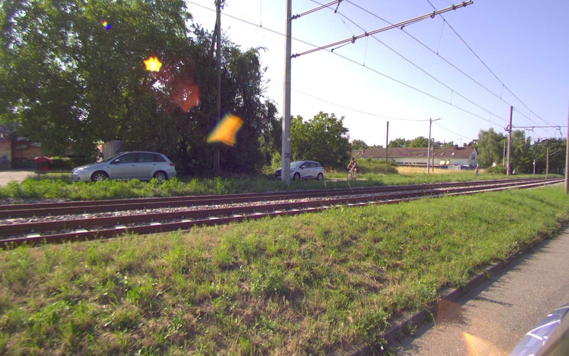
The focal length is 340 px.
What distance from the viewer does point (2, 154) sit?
34496 millimetres

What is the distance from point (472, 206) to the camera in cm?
897

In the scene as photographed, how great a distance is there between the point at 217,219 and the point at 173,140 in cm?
1375

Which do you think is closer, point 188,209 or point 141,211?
point 141,211

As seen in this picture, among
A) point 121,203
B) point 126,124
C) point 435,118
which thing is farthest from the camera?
point 435,118

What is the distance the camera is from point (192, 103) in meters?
20.0

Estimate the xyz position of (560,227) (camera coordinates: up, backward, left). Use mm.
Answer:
(-1254, -9342, -7316)

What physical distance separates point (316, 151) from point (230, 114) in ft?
82.4

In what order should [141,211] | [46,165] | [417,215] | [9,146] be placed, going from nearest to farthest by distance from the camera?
[417,215], [141,211], [46,165], [9,146]

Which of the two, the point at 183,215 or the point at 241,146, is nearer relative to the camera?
the point at 183,215

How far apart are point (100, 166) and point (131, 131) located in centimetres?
626

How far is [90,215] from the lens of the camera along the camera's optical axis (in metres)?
6.52

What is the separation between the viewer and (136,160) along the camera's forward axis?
15.6 meters

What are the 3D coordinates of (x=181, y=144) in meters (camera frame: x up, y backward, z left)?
(2.04, -20.94, 6.55)

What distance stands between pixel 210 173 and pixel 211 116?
3.42 m

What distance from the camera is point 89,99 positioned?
18.5m

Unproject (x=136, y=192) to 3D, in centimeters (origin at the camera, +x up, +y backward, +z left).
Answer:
(-45, -1032, 465)

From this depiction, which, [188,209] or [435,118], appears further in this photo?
[435,118]

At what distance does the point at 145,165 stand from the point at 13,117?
49.2 feet

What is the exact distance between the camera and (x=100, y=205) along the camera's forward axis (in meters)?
8.57

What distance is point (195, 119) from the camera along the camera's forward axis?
19.7 meters

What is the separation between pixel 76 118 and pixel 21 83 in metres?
3.35

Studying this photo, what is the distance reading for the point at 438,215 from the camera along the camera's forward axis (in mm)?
7434
